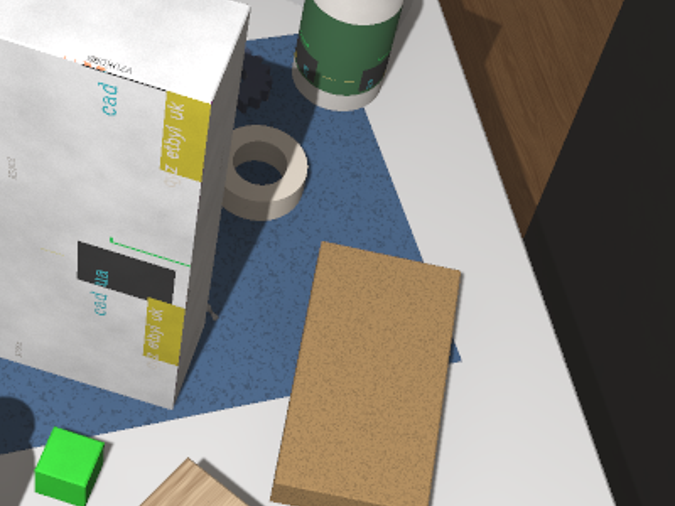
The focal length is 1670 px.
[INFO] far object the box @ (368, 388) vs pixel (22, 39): the box @ (368, 388)
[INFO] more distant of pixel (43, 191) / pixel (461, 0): pixel (461, 0)
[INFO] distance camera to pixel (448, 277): 0.947 metres
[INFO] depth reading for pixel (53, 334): 0.869 metres
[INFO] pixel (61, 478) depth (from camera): 0.841 metres
